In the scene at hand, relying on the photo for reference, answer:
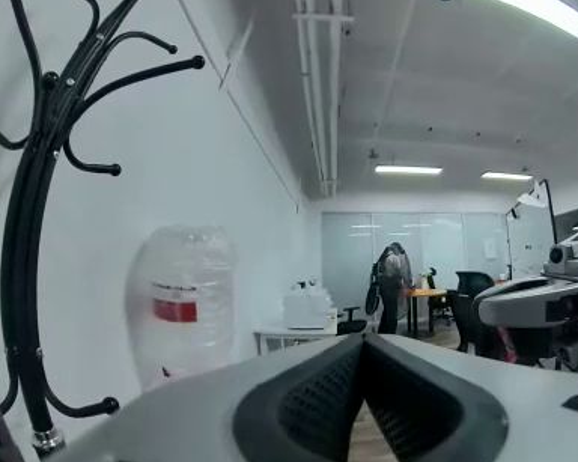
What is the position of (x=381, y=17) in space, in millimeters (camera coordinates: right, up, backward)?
(808, 2304, -1721)

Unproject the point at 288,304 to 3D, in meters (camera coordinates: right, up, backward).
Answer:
(-0.020, -0.547, -1.685)

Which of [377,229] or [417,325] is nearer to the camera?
[417,325]

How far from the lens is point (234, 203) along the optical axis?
143.0 cm

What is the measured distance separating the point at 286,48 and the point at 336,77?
3.127 ft

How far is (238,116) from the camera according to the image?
1.400 meters

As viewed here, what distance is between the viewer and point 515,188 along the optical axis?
3.637 metres

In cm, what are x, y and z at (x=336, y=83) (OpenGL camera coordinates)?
(35.2, 131.1, -176.9)

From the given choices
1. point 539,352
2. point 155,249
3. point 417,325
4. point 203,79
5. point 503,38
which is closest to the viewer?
point 539,352

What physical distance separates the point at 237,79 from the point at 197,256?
3.872 ft

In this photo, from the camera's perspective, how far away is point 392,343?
9.1 cm

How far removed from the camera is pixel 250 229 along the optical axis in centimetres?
171.8

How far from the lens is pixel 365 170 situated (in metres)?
4.705

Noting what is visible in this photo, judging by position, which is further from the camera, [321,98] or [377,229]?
[377,229]

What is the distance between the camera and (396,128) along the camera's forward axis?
3.553 meters

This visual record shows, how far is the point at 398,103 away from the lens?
114.58 inches

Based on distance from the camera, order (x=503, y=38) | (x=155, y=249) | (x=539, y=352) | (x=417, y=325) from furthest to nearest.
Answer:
(x=417, y=325) > (x=503, y=38) > (x=155, y=249) > (x=539, y=352)

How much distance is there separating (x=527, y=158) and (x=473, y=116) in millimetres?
2449

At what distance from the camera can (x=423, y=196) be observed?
4.281m

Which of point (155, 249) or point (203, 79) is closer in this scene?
point (155, 249)

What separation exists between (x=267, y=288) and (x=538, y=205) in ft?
7.511

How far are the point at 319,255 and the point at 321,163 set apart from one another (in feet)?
6.583

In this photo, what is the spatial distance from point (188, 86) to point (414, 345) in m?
1.137
